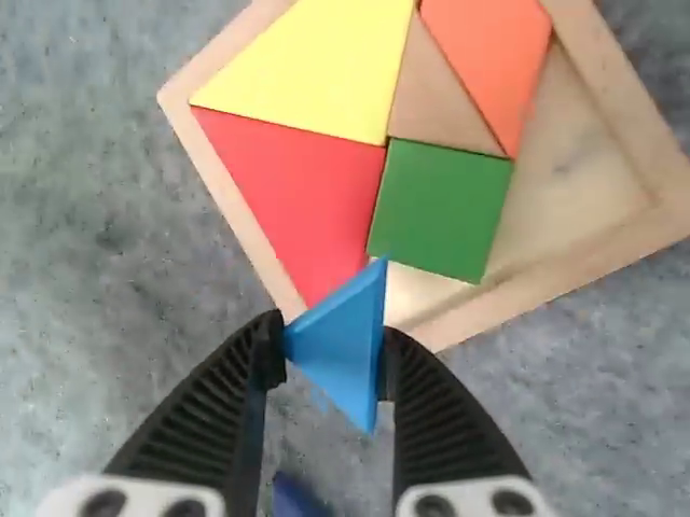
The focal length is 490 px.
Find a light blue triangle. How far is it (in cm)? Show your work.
Location: (343, 348)
Edge pixels: (283, 339), (382, 345)
Size in the image = √((382 - 283)² + (345 - 339)²) = 99 px
Actual size ≈ 2.5 cm
Depth = focal length × actual size / size in the image = 490 × 2.5 / 99 = 12.4 cm
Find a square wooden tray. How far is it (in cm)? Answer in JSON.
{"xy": [621, 140], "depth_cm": 14.6}
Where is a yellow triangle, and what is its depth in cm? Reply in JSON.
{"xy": [313, 70], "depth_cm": 16.9}
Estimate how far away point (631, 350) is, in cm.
14.9
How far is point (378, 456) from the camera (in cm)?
19.1
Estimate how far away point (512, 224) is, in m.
0.16
